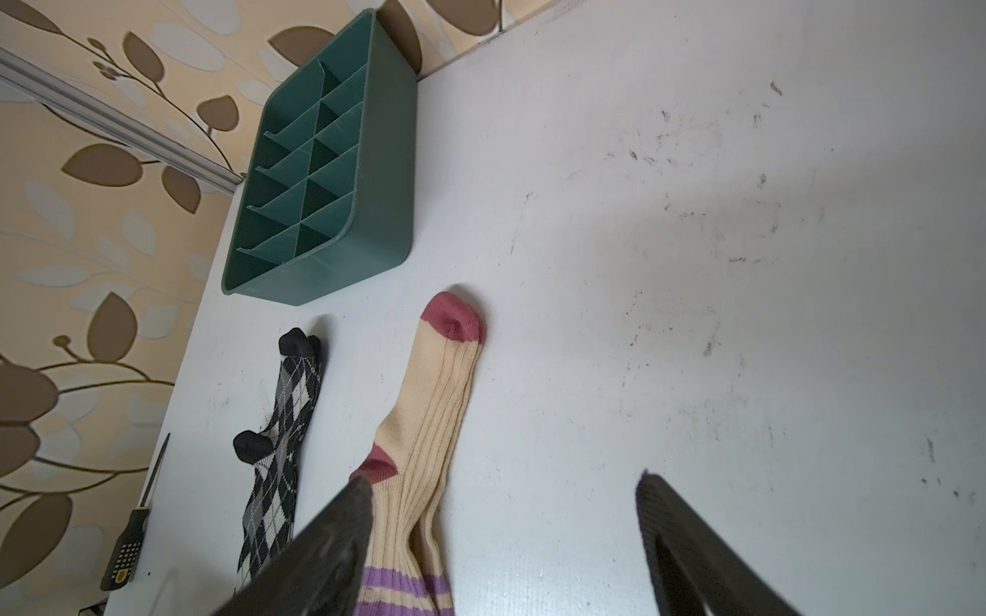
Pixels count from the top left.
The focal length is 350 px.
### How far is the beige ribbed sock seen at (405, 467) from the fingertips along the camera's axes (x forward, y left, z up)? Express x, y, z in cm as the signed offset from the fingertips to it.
(20.3, 8.4, -8.5)

